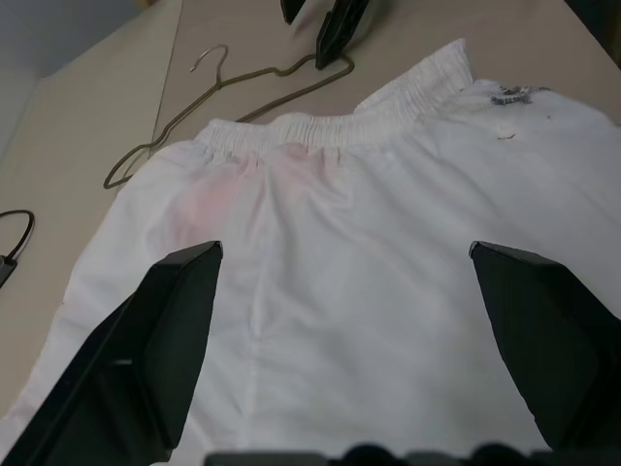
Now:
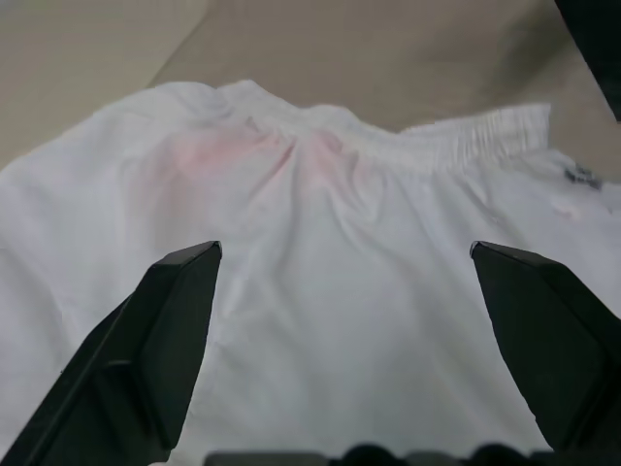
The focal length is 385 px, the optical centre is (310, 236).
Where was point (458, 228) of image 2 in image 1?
[422, 186]
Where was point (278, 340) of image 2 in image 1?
[303, 337]
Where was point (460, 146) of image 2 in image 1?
[402, 108]
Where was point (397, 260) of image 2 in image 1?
[378, 236]
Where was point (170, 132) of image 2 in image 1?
[172, 194]
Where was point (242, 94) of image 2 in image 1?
[215, 134]
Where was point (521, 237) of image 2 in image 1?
[477, 174]
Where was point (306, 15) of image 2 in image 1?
[251, 21]
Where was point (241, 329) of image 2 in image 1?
[273, 338]
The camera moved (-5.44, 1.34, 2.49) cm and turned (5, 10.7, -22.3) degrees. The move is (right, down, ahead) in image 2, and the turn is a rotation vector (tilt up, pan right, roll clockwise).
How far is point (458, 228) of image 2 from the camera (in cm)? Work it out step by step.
Match in image 1: (422, 186)
Lens distortion: small
Without the rotation = (422, 186) rotated by (-5, -10.7, 22.3) degrees = (352, 251)
Parallax in x = 352 − 458 = -106 px
Pixels from centre = 352 − 310 = 42 px
Depth = (focal length × move right − pixels from centre × move ahead) / parallax = (385 × (-5.44) − 42 × 2.49) / (-106) = (-2094.4 − 104.58) / (-106) = -2198.98 / (-106) = 20.7 cm
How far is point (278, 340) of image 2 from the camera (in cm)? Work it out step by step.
Match in image 1: (303, 337)
Lens distortion: small
Without the rotation = (303, 337) rotated by (-5, -10.7, 22.3) degrees = (183, 352)
Parallax in x = 183 − 278 = -95 px
Pixels from centre = 183 − 310 = -127 px
Depth = (focal length × move right − pixels from centre × move ahead) / parallax = (385 × (-5.44) − (-127) × 2.49) / (-95) = (-2094.4 − (-316.23)) / (-95) = -1778.17 / (-95) = 18.7 cm
